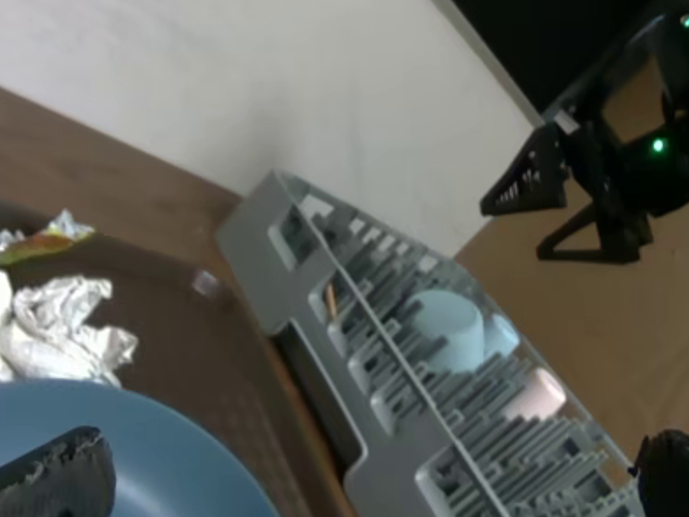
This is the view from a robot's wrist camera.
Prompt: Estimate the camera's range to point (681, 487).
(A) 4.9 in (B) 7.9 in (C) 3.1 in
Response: (C)

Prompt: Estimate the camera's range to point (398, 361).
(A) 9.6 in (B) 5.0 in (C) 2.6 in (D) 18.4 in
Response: (D)

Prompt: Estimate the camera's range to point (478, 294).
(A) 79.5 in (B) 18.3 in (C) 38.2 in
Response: (C)

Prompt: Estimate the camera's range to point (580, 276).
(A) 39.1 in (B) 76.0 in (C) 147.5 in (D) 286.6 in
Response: (A)

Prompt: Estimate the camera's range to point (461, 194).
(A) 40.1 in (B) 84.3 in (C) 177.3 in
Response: (A)

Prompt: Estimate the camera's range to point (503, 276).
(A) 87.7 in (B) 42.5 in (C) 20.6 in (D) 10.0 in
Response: (B)

